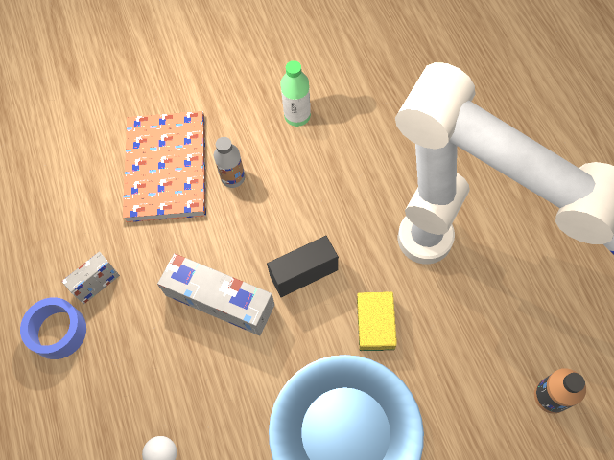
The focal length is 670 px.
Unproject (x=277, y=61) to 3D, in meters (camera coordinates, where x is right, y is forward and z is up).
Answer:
(-0.065, 1.477, 0.372)

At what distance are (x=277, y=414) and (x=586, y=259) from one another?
647 mm

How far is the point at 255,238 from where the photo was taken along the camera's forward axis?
1.306 m

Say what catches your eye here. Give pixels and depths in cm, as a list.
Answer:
- bottle [560, 391]: 106.8 cm
- block [303, 265]: 120.1 cm

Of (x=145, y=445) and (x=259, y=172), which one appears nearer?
(x=145, y=445)

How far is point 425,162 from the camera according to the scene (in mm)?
996

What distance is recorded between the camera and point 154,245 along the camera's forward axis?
130.7 cm

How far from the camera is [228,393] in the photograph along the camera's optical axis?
3.890ft

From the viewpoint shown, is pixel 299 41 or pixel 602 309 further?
pixel 299 41

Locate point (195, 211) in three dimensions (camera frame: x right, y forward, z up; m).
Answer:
(-0.219, 1.308, 0.037)

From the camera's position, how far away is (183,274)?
1206mm

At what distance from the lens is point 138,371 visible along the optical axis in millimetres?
1207

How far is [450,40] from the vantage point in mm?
1485

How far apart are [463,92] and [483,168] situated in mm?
483

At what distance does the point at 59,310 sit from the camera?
1249 mm

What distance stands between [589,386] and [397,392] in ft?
1.104

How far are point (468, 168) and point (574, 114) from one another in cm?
26.2

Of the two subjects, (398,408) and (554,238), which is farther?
(554,238)
